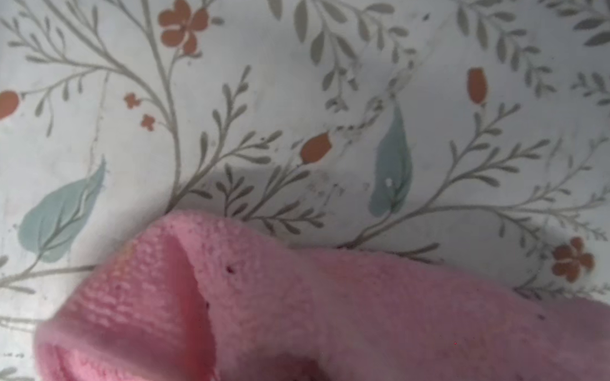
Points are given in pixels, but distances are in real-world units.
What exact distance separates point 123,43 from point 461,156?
0.334 feet

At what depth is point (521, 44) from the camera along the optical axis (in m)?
0.119

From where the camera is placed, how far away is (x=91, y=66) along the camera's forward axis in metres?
0.093

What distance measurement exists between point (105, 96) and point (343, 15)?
68 millimetres

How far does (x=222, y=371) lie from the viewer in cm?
8.3

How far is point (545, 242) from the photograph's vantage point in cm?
13.1

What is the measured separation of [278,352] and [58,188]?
0.072 m

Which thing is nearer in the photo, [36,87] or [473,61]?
[36,87]

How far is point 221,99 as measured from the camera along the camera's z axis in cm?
10.2

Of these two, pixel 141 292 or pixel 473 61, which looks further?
pixel 473 61

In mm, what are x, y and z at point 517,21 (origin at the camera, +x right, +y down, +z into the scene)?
(60, -45, 118)

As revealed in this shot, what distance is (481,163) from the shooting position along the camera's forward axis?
12.2cm

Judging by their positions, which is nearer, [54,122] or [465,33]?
[54,122]

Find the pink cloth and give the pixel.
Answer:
(375, 330)

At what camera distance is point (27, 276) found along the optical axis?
0.318 feet

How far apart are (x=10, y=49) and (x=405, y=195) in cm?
11.6

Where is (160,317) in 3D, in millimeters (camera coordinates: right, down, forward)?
(-35, 29, 87)

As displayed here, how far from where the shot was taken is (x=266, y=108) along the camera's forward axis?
0.105 m
